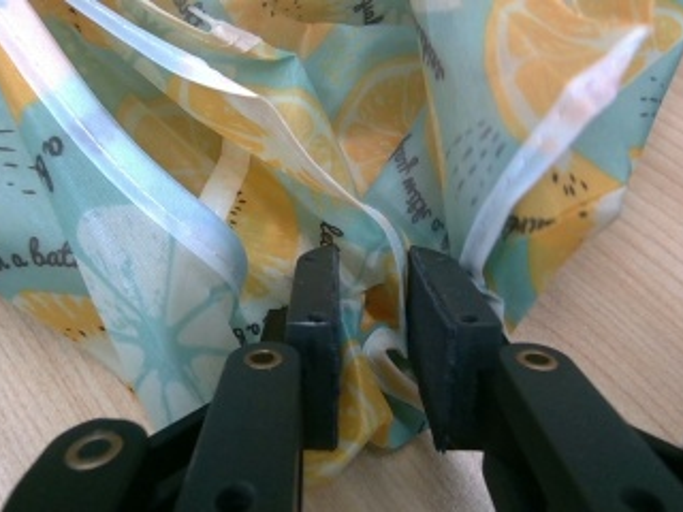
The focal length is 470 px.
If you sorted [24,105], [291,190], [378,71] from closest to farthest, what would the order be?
[24,105], [291,190], [378,71]

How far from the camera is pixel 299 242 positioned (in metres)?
0.107

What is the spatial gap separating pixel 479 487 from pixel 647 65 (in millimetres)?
101

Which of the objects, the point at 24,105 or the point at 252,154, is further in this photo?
the point at 252,154

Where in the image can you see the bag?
(203, 129)

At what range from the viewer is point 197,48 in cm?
11.3

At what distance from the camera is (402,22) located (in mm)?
136

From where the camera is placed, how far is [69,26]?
0.387ft

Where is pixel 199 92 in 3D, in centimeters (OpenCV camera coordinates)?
(-3.0, -3.5, 9.8)

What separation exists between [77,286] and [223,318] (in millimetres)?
36

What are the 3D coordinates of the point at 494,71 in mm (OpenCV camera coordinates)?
(34, -42, 105)

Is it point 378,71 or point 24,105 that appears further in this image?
point 378,71

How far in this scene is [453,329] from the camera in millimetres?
71

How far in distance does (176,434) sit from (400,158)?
0.078 meters

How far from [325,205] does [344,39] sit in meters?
0.066

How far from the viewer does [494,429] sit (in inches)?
2.76

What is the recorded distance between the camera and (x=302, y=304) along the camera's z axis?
78 millimetres

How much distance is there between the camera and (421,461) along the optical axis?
0.302 ft
